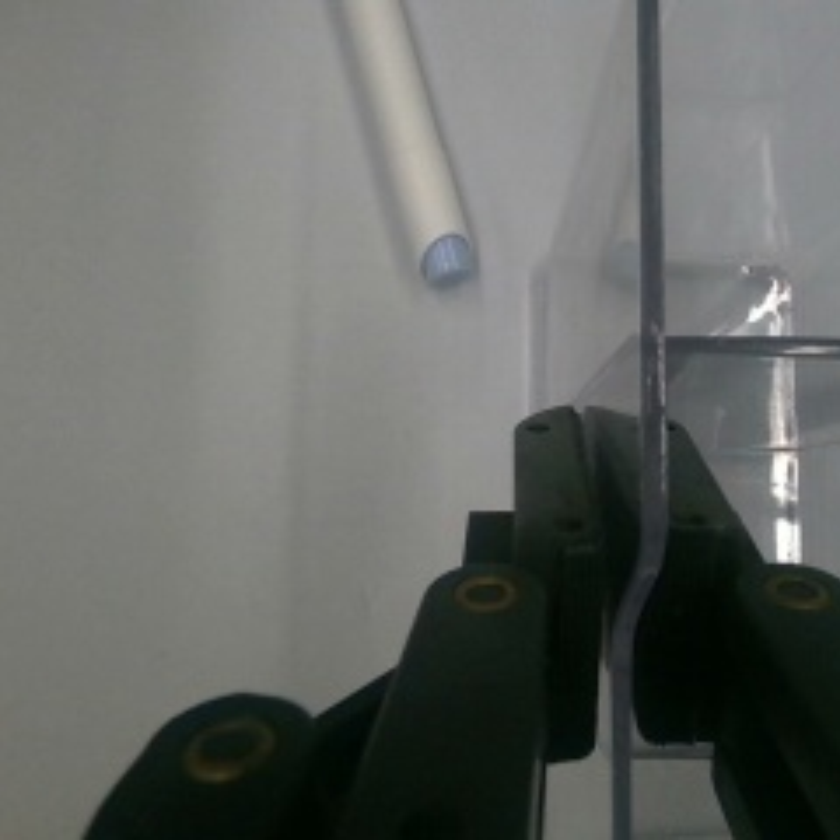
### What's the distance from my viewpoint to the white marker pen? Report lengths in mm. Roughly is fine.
163 mm.

